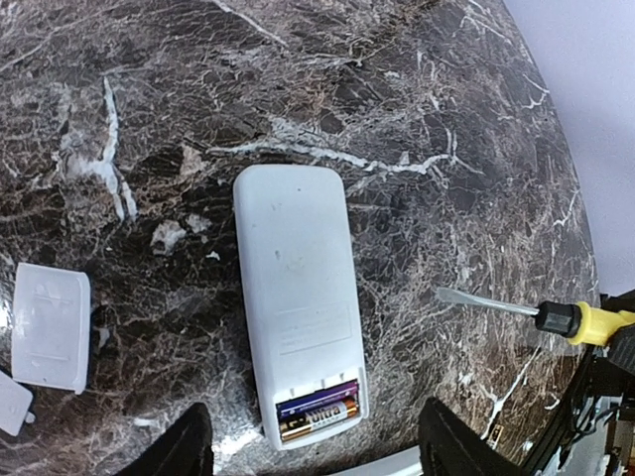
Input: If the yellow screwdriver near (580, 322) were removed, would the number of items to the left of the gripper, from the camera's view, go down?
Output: no
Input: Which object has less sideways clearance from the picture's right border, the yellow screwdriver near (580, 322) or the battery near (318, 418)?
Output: the yellow screwdriver
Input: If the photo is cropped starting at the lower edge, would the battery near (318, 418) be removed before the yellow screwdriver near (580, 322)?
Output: yes
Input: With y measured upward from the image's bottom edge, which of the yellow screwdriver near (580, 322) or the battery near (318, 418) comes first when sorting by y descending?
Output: the yellow screwdriver
